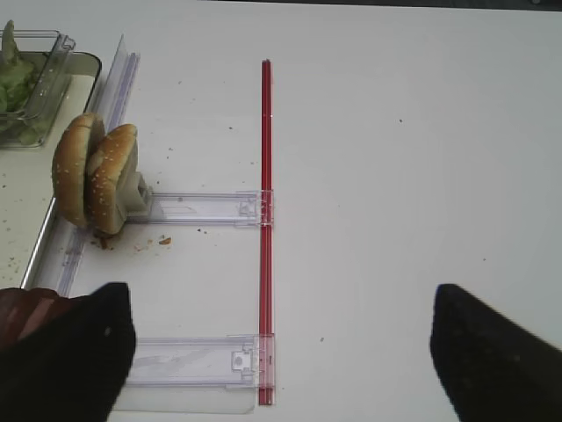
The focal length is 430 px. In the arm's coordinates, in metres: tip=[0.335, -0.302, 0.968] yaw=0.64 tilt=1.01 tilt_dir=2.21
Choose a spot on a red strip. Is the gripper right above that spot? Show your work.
Red strip: at (266, 294)
Where the gripper would land: below the picture
Offset right in the picture ≈ -0.012 m
Offset up in the picture ≈ 0.101 m
Picture right, in the arm's axes = (cos(yaw), sin(yaw)) = (cos(0.64), sin(0.64)) = (0.802, 0.597)
Picture up, in the arm's axes = (-sin(yaw), cos(yaw)) = (-0.597, 0.802)
Move = offset right × picture right + offset up × picture up = -0.012 × (0.802, 0.597) + 0.101 × (-0.597, 0.802) = (-0.070, 0.074) m
New position = tip + move = (0.335, -0.302) + (-0.070, 0.074) = (0.265, -0.228) m
Length of the move = √((-0.070)² + 0.074²) = 0.102 m
Lined up (within 0.02 m)? 0.102 ≥ 0.02, so no
